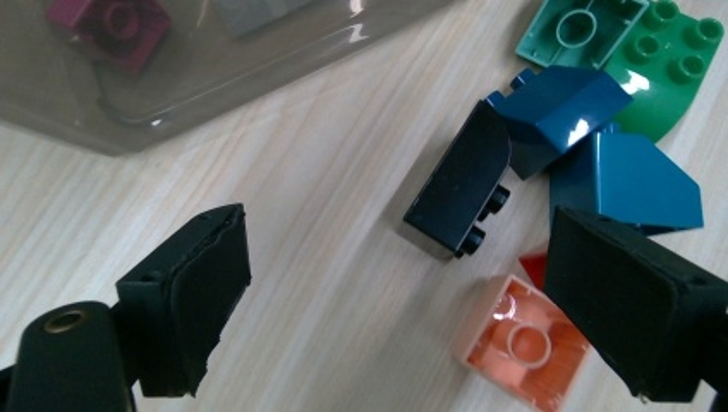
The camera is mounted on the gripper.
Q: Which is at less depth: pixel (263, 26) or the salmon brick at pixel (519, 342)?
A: The salmon brick at pixel (519, 342)
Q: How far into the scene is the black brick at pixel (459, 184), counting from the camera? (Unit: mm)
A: Roughly 117 mm
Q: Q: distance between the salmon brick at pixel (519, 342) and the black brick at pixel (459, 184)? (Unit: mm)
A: Roughly 53 mm
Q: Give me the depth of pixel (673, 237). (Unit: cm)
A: Roughly 14.2 cm
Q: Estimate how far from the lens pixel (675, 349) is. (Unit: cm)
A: Roughly 6.2 cm
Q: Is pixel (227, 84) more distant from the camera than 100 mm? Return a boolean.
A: True
